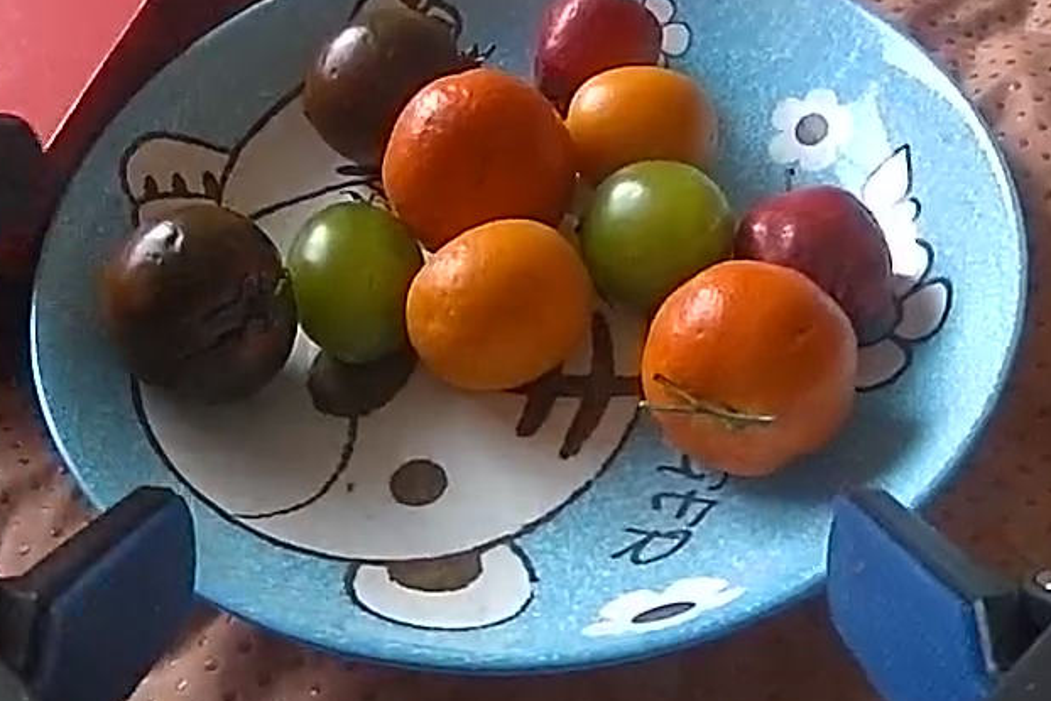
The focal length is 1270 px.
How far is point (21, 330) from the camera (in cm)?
25.5
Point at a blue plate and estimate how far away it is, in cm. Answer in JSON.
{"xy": [558, 541], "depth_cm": 22.8}
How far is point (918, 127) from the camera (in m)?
0.270
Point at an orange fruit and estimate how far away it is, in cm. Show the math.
Pixel: (746, 372)
Edges: (653, 413), (845, 317)
Size in pixels = sqrt((845 - 653)^2 + (413 - 317)^2) = 215 px
Real size ≈ 3.8 cm
Depth = focal length * real size / size in pixels = 1270 * 3.8 / 215 = 22.4 cm
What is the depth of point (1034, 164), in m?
0.263
